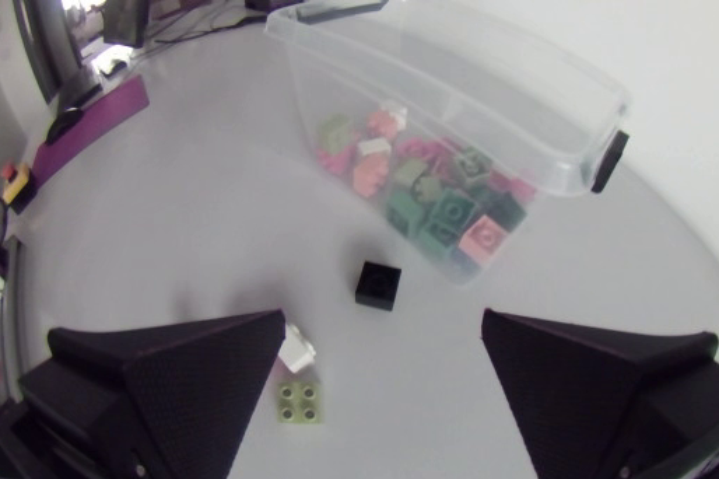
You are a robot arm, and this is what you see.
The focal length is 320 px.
Prompt: Locate a white brick with one point.
Response: <298, 350>

Prompt: Locate the container with one point.
Response: <568, 105>

Prompt: Give a pixel on a green brick, and its distance along the optical axis in cm.
Response: <302, 402>, 19.7 cm

